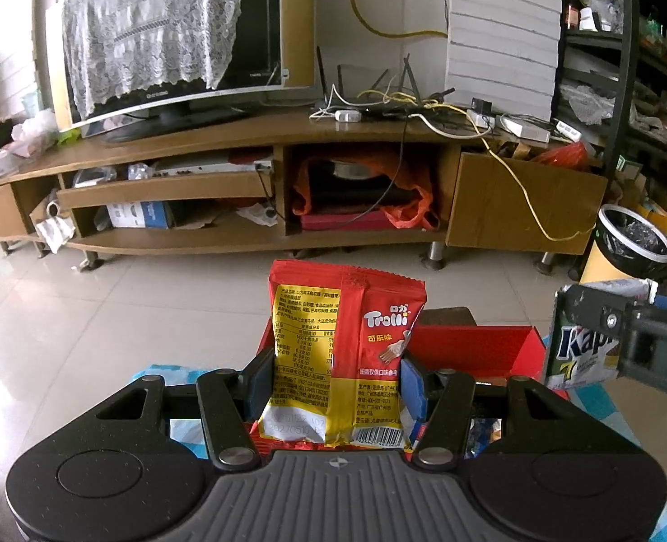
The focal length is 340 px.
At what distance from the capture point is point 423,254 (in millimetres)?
939

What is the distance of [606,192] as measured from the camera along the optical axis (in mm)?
708

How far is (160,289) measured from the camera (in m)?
0.85

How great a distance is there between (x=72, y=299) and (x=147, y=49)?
0.77 metres

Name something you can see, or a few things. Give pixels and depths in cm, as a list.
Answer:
- red-and-yellow Trolli bag [343, 353]: 13.9 cm
- router [398, 105]: 75.4 cm
- long wooden TV stand [258, 154]: 71.1 cm
- orange plastic bag [411, 199]: 78.8 cm
- red box [479, 348]: 32.3 cm
- blue patterned cloth [596, 407]: 27.3 cm

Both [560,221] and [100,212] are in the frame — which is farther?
[100,212]

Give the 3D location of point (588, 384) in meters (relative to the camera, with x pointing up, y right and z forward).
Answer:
(-0.059, 0.136, 0.135)

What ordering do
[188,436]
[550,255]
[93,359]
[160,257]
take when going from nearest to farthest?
[188,436] < [93,359] < [550,255] < [160,257]

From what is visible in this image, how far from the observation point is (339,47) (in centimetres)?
85.6

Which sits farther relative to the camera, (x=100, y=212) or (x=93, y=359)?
(x=100, y=212)

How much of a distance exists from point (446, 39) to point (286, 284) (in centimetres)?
103.4

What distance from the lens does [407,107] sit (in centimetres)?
73.8

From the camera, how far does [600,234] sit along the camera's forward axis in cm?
65.5

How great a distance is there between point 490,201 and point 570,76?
2.073 ft

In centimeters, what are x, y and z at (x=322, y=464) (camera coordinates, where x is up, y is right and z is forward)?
(-3.7, -0.2, 5.7)

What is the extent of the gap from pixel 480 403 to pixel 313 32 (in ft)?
2.87

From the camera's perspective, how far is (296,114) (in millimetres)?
822

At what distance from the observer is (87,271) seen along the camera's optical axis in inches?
36.17
